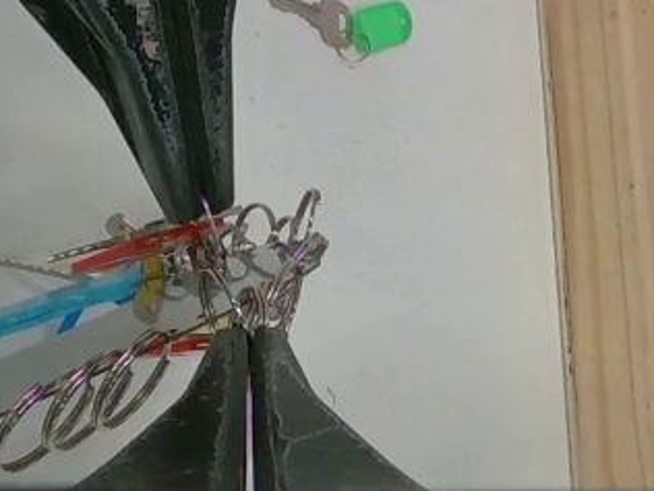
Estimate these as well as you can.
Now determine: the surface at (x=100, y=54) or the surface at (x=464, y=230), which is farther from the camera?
surface at (x=464, y=230)
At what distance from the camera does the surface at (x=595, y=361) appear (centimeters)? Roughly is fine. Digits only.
48
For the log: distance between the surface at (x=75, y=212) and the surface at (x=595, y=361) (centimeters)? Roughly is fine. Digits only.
32
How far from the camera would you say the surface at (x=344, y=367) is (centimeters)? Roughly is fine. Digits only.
38
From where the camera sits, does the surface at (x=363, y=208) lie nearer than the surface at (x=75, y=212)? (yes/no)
No
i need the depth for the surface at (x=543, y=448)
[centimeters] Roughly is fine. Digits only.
47
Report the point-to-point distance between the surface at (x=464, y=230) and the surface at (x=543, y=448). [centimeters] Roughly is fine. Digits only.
13
